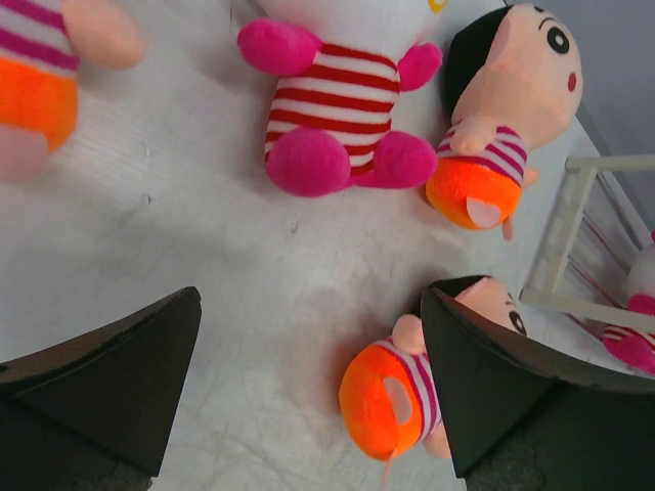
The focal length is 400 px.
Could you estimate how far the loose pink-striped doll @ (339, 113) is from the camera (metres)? 0.215 m
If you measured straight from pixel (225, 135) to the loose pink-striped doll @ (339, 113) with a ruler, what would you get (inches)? 2.8 in
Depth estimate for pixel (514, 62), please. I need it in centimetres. 27.2 cm
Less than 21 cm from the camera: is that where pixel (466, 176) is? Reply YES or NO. NO
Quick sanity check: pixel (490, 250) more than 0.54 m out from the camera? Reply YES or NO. NO
